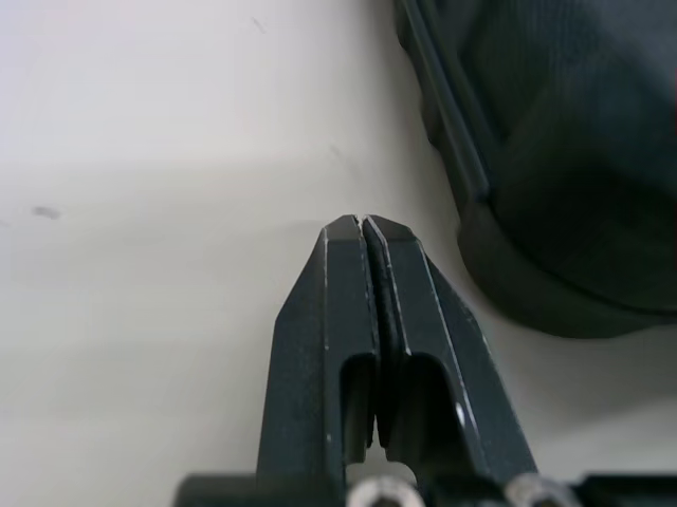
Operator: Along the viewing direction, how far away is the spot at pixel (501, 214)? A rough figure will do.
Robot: Around 4 in.
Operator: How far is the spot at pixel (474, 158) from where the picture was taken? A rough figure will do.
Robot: Around 4 in.
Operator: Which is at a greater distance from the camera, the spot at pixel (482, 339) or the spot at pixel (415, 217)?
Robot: The spot at pixel (415, 217).
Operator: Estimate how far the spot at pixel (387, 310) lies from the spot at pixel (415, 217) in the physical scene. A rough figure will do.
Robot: Around 2 in.
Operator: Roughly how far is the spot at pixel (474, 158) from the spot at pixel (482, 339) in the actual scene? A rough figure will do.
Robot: Around 2 in.
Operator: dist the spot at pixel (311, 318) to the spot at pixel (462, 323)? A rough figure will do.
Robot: Around 1 in.
